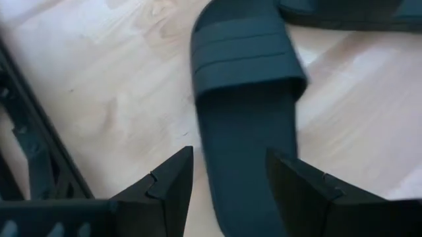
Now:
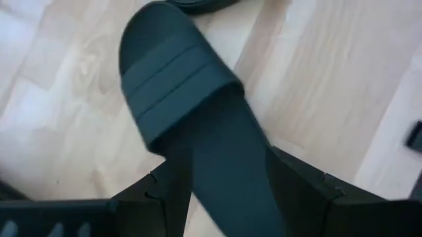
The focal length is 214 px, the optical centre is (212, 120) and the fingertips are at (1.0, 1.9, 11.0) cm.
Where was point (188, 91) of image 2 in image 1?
[259, 66]
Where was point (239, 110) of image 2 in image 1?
[283, 110]
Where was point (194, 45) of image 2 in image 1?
[277, 33]
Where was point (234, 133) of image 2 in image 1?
[269, 128]
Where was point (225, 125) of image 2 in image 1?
[265, 116]
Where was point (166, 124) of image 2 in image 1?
[226, 83]
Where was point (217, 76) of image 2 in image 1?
[290, 66]
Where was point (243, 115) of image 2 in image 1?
[284, 117]
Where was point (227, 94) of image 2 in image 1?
[283, 91]
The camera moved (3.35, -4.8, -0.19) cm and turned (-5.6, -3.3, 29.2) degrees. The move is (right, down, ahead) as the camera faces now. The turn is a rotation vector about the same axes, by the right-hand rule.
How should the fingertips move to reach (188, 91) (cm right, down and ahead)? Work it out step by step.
Same point in image 1: (259, 66)
Lens distortion: small
With the camera's turn undone = (259, 66) rotated by (5.6, 3.3, -29.2) degrees = (234, 23)
Disparity in y = 23 - 91 = -68 px
Pixels from centre = 23 - 120 = -97 px
Depth = (focal length * move down - pixels from centre * move ahead) / disparity = (214 * (-4.8) - (-97) * (-0.19)) / (-68) = (-1027.2 - 18.43) / (-68) = -1045.63 / (-68) = 15.4 cm
Right of the camera = (x - centre x) * depth / focal length = (188 - 212) * 15.4 / 214 = -1.7 cm
Down from the camera = (y - centre y) * depth / focal length = (91 - 120) * 15.4 / 214 = -2.1 cm
Offset = (right, down, depth) - fingertips = (-1.7, -2.1, 15.4) - (1.0, 1.9, 11.0) = (-2.7, -4.0, 4.4) cm
Between the fingers? no
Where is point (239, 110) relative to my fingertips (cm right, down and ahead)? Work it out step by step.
Same point in image 1: (283, 110)
Lens distortion: small
With the camera's turn undone = (283, 110) rotated by (5.6, 3.3, -29.2) degrees = (278, 51)
Disparity in y = 51 - 110 = -59 px
Pixels from centre = 51 - 120 = -69 px
Depth = (focal length * move down - pixels from centre * move ahead) / disparity = (214 * (-4.8) - (-69) * (-0.19)) / (-59) = (-1027.2 - 13.11) / (-59) = -1040.31 / (-59) = 17.6 cm
Right of the camera = (x - centre x) * depth / focal length = (239 - 212) * 17.6 / 214 = 2.2 cm
Down from the camera = (y - centre y) * depth / focal length = (110 - 120) * 17.6 / 214 = -0.8 cm
Offset = (right, down, depth) - fingertips = (2.2, -0.8, 17.6) - (1.0, 1.9, 11.0) = (1.2, -2.7, 6.6) cm
Between the fingers? no
